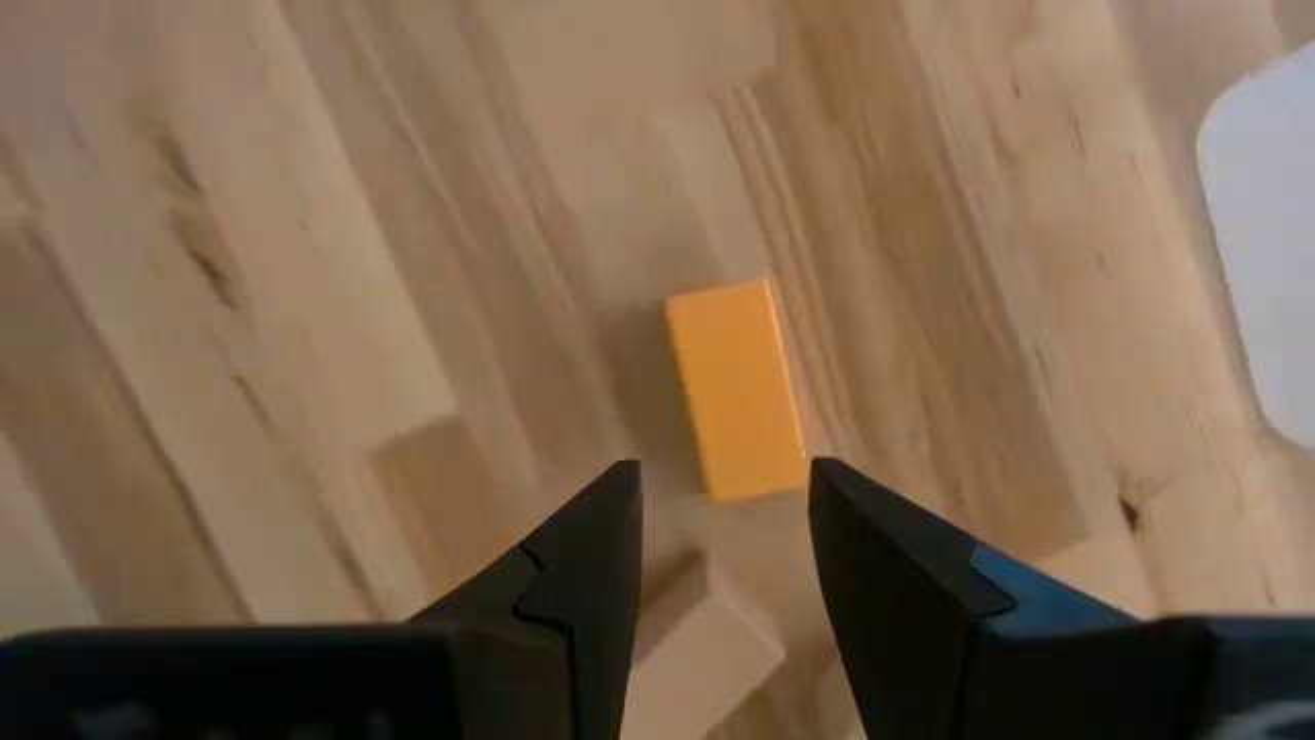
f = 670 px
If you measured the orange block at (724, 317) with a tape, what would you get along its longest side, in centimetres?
6.0 cm
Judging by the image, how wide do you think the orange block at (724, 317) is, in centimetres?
2.8 cm
